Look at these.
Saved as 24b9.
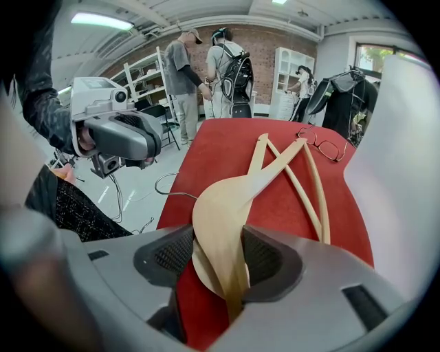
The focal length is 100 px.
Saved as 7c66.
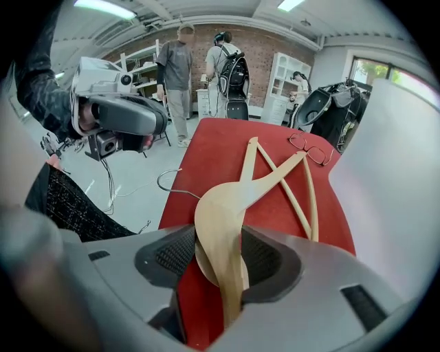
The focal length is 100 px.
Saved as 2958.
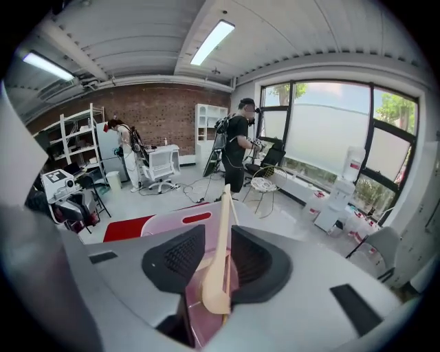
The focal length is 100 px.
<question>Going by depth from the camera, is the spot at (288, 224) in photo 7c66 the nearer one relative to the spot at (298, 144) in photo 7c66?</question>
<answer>yes</answer>
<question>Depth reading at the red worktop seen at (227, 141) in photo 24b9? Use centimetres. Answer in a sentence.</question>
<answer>The depth of the red worktop seen at (227, 141) in photo 24b9 is 24.4 centimetres.</answer>
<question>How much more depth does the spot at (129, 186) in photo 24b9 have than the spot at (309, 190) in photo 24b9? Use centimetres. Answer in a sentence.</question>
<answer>The depth gap between the spot at (309, 190) in photo 24b9 and the farther spot at (129, 186) in photo 24b9 is 111.7 centimetres.</answer>
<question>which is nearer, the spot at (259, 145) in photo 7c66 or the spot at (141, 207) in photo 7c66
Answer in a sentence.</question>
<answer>Of the spot at (259, 145) in photo 7c66 and the spot at (141, 207) in photo 7c66, the camera is closer to the spot at (259, 145) in photo 7c66.</answer>
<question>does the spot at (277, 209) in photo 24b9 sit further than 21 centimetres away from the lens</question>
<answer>no</answer>
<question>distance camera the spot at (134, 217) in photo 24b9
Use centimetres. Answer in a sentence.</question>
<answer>The depth of the spot at (134, 217) in photo 24b9 is 95.2 centimetres.</answer>
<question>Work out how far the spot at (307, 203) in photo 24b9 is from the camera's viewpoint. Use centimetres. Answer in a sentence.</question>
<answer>The camera is separated from the spot at (307, 203) in photo 24b9 by 11.3 centimetres.</answer>
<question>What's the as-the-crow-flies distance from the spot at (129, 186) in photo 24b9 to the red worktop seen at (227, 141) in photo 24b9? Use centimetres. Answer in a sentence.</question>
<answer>The spot at (129, 186) in photo 24b9 and the red worktop seen at (227, 141) in photo 24b9 are 167.8 centimetres apart.</answer>
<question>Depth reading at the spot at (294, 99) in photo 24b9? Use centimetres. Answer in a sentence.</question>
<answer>The spot at (294, 99) in photo 24b9 appears at a camera distance of 189.5 centimetres.</answer>
